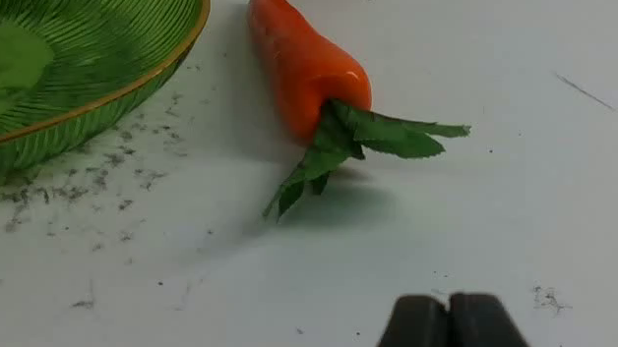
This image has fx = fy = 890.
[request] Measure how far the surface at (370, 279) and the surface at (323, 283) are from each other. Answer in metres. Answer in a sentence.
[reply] The direct distance between the surface at (370, 279) and the surface at (323, 283) works out to 0.02 m.
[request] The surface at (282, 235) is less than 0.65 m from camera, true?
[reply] yes
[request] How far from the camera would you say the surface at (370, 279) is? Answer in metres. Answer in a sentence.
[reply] The surface at (370, 279) appears at a camera distance of 0.33 m.
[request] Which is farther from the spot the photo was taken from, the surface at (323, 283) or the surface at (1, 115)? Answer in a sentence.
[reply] When the surface at (323, 283) and the surface at (1, 115) are compared by camera distance, the farther is the surface at (1, 115).
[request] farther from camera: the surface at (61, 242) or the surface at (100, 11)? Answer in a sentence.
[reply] Out of the surface at (61, 242) and the surface at (100, 11), the one further from the camera is the surface at (100, 11).
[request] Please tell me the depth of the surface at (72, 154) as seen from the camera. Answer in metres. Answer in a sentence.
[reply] Along the camera's viewing axis, the surface at (72, 154) is 0.39 m out.
